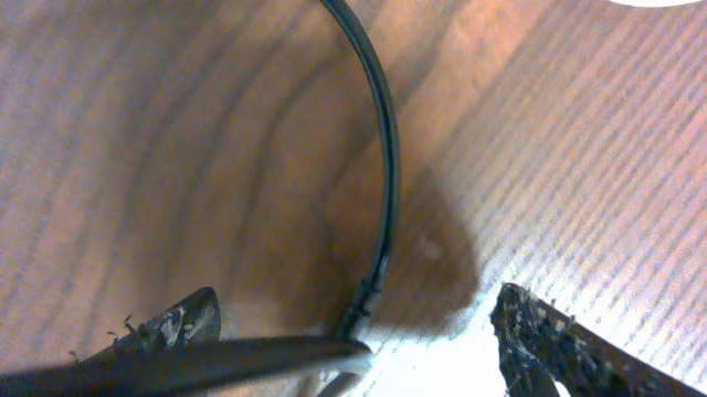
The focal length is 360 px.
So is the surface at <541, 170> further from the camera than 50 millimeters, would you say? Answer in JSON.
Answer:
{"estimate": true}
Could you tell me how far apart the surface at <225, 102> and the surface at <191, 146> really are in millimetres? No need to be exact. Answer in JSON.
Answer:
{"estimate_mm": 17}
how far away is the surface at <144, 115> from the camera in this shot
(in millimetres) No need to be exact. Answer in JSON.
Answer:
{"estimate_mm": 107}
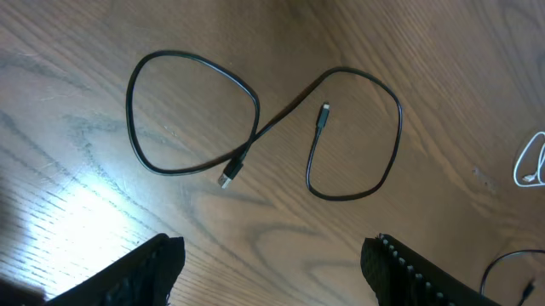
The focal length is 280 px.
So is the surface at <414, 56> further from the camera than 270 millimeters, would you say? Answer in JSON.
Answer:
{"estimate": true}
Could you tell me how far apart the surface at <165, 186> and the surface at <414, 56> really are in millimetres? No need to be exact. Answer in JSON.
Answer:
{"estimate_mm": 345}
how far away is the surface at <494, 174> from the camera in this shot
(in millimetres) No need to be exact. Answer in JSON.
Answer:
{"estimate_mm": 469}
